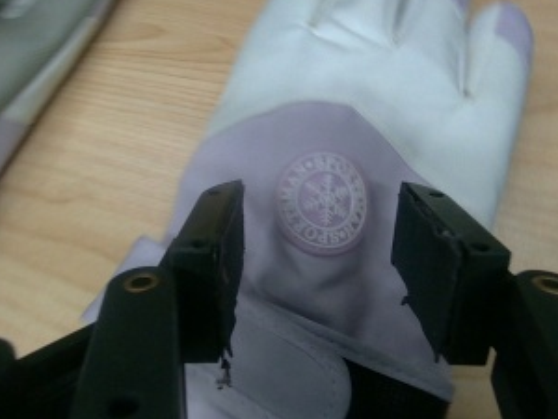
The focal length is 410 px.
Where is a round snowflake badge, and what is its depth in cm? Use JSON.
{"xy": [320, 202], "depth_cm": 12.5}
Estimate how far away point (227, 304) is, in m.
0.08
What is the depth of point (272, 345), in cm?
10.4
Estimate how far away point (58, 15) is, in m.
0.18
